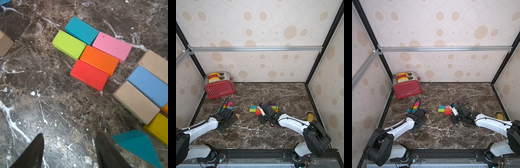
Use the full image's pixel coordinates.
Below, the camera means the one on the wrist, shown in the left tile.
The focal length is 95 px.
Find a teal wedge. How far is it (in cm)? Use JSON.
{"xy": [137, 144], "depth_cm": 12.1}
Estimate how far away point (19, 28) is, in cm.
21.8
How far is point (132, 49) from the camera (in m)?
0.171
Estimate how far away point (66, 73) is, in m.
0.182
